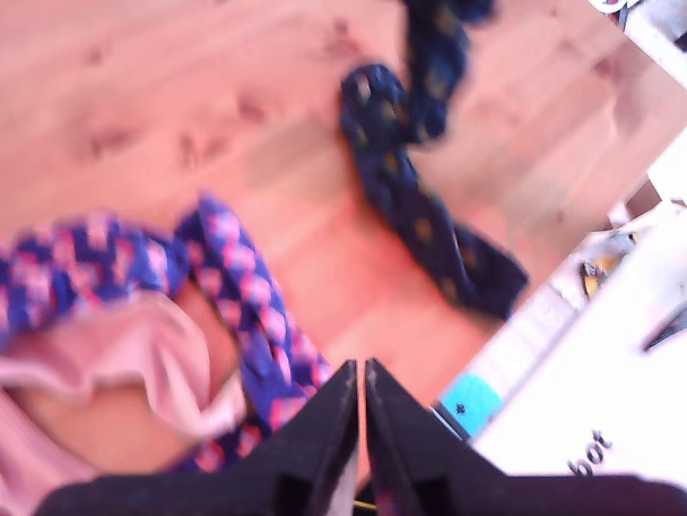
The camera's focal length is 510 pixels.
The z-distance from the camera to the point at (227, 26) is 49.5 centimetres.
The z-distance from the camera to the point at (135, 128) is 42.6 centimetres.
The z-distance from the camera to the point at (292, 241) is 42.0 centimetres.
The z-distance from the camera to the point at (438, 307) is 42.8 centimetres.
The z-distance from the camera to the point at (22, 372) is 30.7 centimetres.
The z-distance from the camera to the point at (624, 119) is 58.2 centimetres.
